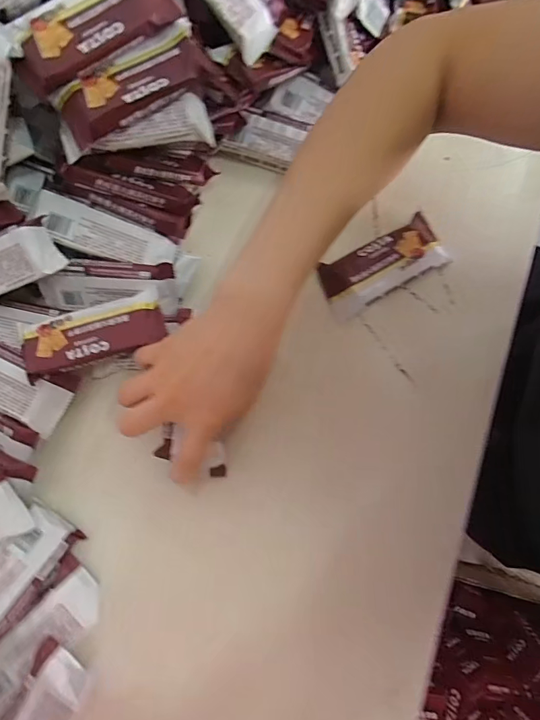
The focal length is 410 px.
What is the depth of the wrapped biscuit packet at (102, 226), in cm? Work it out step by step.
Endpoints: (33, 210), (173, 263)
Physical span ≈ 12.5 cm
Apparent span = √((173 - 33)² + (263 - 210)²) = 150 px
Distance = focal length × physical span / apparent span = 410 × 12.5 / 150 = 34.2 cm
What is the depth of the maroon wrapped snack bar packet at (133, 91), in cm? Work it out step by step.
Endpoints: (66, 124), (192, 44)
Physical span ≈ 10.5 cm
Apparent span = √((192 - 66)² + (124 - 44)²) = 149 px
Distance = focal length × physical span / apparent span = 410 × 10.5 / 149 = 28.9 cm
